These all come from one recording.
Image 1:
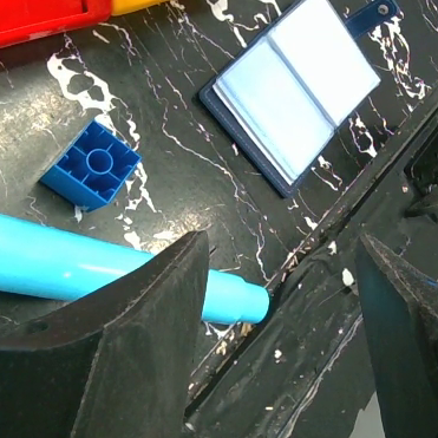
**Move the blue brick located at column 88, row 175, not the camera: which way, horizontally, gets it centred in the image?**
Right.

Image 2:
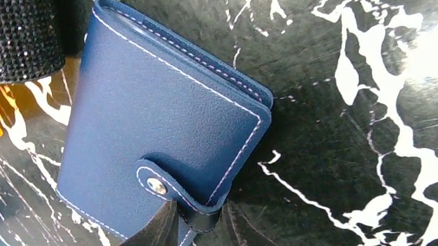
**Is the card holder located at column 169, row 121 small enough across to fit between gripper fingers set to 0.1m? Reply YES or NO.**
YES.

